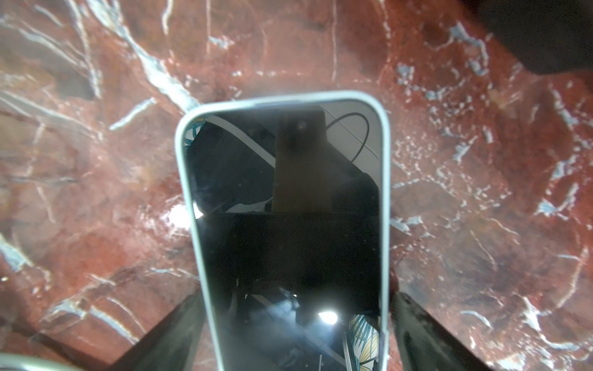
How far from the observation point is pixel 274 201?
8.6 cm

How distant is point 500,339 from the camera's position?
0.328 feet

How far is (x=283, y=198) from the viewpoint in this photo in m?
0.086

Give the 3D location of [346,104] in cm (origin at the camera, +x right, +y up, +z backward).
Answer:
(2.0, 2.9, -8.0)

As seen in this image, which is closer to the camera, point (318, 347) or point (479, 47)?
point (479, 47)

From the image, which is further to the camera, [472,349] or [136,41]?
[472,349]

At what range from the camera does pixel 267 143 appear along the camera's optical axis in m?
0.083

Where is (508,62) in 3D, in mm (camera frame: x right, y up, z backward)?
(79, 42, -77)

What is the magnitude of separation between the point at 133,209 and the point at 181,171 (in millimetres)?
27

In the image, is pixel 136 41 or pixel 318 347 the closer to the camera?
pixel 136 41

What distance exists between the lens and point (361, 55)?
77mm

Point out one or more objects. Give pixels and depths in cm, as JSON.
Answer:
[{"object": "slippery-looking phone", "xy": [282, 192], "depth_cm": 8.6}]

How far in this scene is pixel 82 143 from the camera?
0.084 meters

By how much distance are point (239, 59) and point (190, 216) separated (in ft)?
0.204

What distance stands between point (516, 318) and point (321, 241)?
10.1cm

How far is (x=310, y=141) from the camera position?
0.269 feet

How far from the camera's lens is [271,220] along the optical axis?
8.7cm

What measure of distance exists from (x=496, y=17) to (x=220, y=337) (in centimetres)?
15.2
